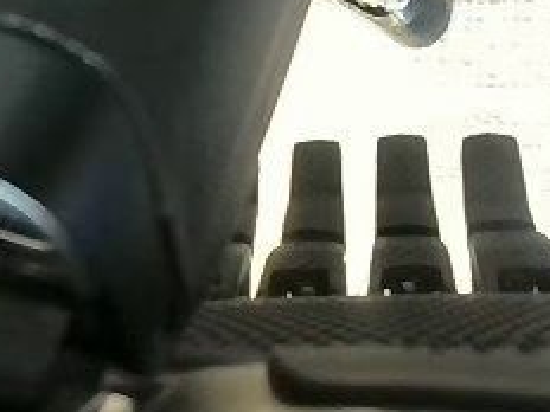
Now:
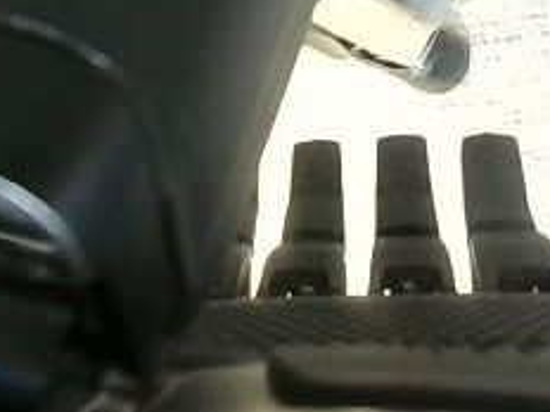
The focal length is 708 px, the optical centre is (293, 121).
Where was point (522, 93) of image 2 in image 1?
[499, 57]
